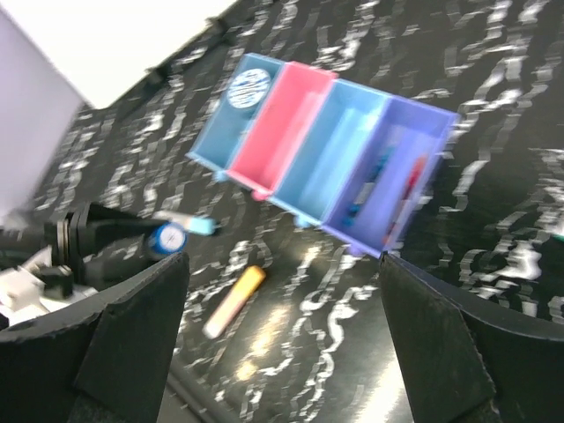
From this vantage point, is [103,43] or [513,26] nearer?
[513,26]

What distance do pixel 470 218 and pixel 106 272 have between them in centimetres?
38.4

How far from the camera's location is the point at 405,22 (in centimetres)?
47.3

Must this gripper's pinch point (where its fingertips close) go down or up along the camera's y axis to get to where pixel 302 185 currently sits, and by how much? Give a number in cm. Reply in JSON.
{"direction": "up", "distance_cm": 5.9}

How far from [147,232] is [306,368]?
259 mm

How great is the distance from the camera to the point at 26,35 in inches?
25.27

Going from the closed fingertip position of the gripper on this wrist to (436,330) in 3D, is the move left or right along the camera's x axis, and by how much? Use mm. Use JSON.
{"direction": "right", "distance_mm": 43}

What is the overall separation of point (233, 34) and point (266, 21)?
0.07m

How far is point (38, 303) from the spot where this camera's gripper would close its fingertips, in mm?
154

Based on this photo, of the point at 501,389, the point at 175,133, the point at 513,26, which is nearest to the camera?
the point at 501,389

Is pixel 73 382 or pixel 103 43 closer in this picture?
pixel 73 382

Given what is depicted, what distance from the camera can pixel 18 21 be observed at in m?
0.60

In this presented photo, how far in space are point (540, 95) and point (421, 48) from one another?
0.506ft

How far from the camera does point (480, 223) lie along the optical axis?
0.39 meters

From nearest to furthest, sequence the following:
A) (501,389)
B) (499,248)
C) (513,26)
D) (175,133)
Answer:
(501,389) → (499,248) → (513,26) → (175,133)

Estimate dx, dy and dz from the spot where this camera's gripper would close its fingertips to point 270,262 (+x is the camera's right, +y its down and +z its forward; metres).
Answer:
(-0.020, 0.046, 0.333)

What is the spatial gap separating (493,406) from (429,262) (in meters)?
0.35

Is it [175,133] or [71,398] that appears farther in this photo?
[175,133]

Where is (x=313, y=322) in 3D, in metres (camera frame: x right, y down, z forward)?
(0.036, 0.137, 0.441)

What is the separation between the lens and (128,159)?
25.55 inches

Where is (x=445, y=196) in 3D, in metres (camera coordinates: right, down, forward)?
(0.189, -0.023, 0.407)

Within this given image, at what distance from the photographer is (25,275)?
212 millimetres

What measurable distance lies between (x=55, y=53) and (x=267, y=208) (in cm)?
50.1

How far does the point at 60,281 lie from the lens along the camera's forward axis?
208mm

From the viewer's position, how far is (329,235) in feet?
1.50

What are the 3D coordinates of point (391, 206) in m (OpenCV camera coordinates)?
(0.131, -0.011, 0.424)

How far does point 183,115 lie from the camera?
0.61 m
